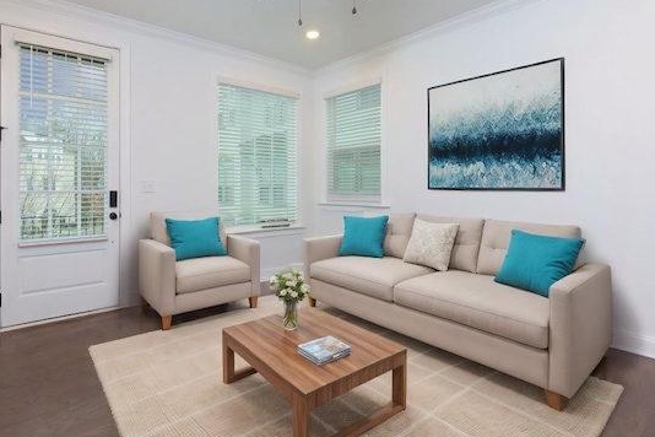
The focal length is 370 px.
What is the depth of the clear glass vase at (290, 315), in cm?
217.0
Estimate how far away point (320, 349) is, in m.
1.860
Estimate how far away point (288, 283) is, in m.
2.098
